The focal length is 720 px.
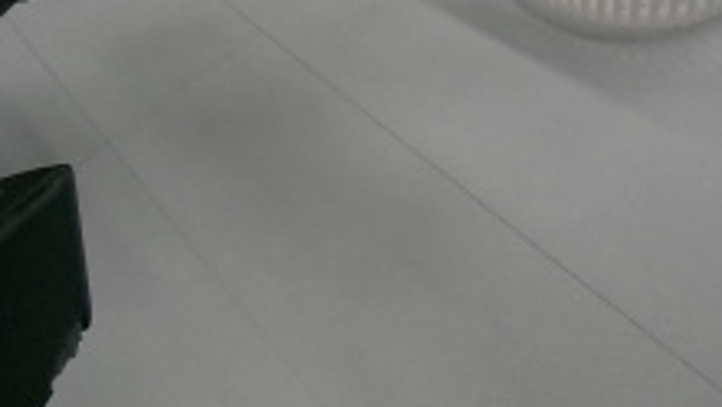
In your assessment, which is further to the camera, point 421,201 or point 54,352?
point 421,201

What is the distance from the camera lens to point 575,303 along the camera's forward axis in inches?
9.49

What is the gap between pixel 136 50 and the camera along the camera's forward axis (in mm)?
369

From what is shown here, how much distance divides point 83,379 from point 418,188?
0.475 feet

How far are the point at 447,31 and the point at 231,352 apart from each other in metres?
0.170

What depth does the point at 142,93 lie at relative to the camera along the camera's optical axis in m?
0.349

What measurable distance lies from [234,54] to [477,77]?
123 millimetres

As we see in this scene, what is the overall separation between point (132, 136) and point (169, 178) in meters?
0.036

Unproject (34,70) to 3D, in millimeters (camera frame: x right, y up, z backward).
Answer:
(-176, 72, -380)

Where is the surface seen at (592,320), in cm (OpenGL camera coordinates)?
(7.6, -3.8, -23.7)

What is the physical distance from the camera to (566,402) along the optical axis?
0.741ft

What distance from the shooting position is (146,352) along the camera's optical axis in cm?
27.1

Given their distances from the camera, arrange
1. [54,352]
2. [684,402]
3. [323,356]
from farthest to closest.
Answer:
[323,356] → [684,402] → [54,352]

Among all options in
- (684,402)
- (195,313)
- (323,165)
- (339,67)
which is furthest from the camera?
(339,67)

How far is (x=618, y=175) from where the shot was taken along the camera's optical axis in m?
0.263

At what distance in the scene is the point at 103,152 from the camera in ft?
1.097

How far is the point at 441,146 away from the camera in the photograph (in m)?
0.289

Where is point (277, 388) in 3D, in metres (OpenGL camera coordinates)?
(-0.029, -0.063, -0.251)

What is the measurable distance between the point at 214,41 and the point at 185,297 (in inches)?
5.57

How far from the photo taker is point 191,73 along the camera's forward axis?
34.9 cm

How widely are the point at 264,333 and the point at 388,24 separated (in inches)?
6.21

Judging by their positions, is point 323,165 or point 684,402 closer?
point 684,402
